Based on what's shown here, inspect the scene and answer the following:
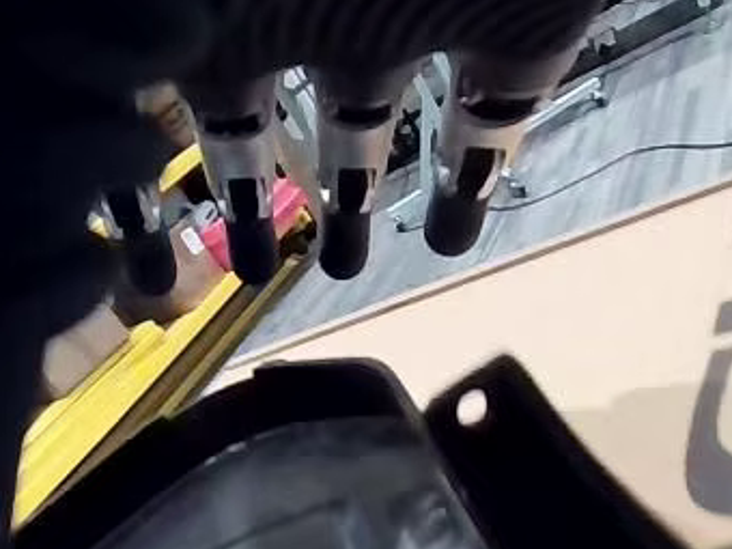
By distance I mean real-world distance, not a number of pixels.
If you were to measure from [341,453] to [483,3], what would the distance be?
113 mm

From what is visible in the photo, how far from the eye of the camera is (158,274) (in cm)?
17.1

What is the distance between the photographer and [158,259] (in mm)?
167

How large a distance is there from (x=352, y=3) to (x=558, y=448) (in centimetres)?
9.2

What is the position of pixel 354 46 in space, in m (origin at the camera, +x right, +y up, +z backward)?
(-0.002, 0.028, -0.091)

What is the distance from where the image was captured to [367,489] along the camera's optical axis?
0.509 feet

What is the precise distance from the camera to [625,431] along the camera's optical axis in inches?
6.83

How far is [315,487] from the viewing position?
0.162 m

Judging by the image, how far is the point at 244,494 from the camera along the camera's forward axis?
0.167 m

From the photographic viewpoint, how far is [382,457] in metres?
0.164

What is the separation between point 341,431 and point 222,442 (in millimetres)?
35

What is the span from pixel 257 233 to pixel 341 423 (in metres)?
0.055

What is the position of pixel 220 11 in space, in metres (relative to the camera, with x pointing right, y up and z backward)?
(-0.015, 0.026, -0.071)

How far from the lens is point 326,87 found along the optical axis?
11.7 centimetres

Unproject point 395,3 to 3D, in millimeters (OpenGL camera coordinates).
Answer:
(3, 31, -87)

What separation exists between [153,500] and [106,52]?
0.145m

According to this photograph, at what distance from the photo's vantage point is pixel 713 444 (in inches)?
6.15
